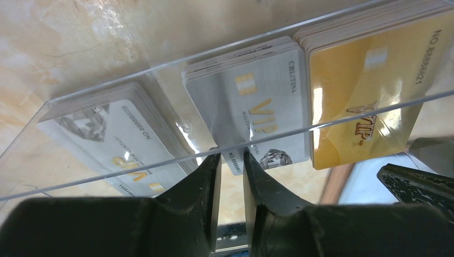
On a mirror-reversed display of this view, which side of the yellow card at pixel 372,72 would the white credit card at pixel 249,99 show up on, left or right? Right.
If this image were projected onto a thin translucent screen, which side of the white credit card at pixel 249,99 would the yellow card at pixel 372,72 seem to be on, right or left, to someone standing beside the projector? Right.
